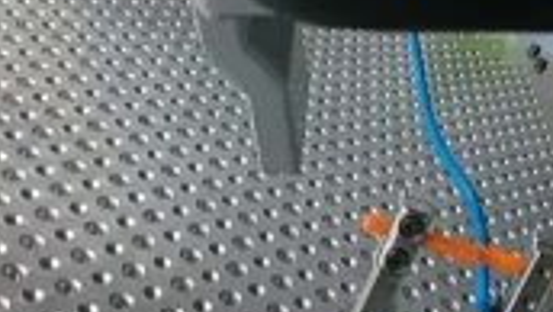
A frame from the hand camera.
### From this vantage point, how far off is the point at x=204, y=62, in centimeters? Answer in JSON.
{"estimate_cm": 58.9}

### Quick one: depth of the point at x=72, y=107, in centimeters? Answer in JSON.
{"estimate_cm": 49.6}

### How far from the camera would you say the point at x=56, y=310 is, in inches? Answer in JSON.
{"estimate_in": 14.6}

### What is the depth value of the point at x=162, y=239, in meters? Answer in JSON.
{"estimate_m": 0.426}

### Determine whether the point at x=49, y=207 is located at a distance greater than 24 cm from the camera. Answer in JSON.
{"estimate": true}

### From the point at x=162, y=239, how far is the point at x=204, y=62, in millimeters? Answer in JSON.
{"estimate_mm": 187}

